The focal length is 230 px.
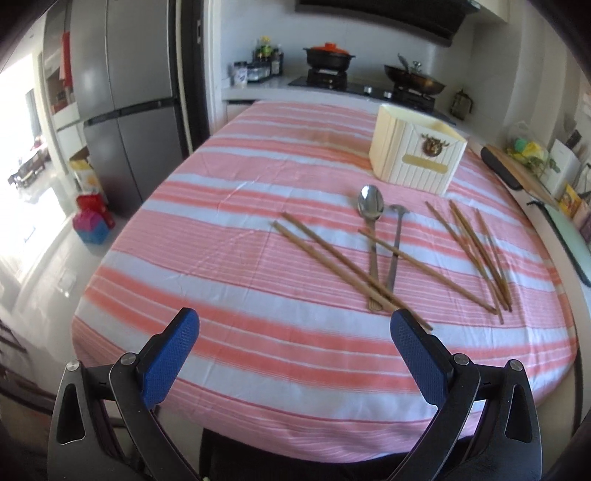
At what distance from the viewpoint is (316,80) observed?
2.750 feet

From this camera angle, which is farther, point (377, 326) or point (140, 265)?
point (140, 265)

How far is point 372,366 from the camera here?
0.18 metres

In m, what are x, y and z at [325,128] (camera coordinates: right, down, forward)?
(0.083, -0.307, 0.545)

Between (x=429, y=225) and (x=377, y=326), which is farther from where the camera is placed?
(x=429, y=225)

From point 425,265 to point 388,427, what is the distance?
20.0 centimetres

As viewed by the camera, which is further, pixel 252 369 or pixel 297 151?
pixel 297 151

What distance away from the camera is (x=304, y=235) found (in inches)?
11.14

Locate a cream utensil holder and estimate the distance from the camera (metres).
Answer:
(417,151), 0.326 metres

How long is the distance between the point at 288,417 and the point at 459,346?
191mm

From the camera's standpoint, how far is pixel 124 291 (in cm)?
20.6

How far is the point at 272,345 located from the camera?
18.8 centimetres

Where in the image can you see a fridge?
(122, 111)

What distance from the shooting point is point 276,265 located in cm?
25.0

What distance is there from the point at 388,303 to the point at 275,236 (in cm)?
15.3

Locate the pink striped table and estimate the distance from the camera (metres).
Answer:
(240,229), 0.284 metres

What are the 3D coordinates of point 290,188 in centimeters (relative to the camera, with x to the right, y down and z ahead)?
(-0.5, -8.7, 34.9)

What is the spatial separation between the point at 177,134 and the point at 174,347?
1024 mm

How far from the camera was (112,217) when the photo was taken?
4.307 feet

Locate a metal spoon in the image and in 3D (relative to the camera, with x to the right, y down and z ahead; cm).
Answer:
[371, 207], at (11.1, -5.4, 31.3)

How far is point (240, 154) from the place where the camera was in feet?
1.38
